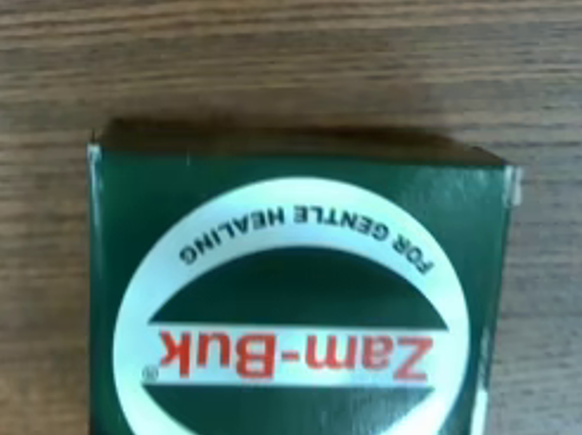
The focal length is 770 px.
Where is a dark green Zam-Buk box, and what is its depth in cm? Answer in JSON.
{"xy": [296, 261], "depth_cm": 11.8}
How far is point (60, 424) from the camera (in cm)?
15.0
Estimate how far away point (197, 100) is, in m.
0.138
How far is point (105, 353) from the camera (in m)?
0.120
